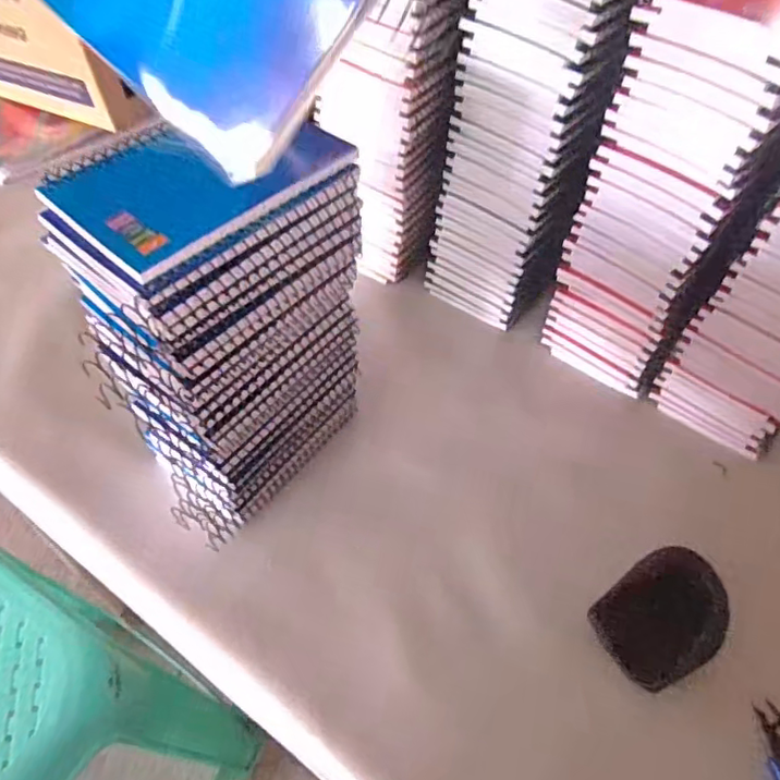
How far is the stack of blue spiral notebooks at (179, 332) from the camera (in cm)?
39.5
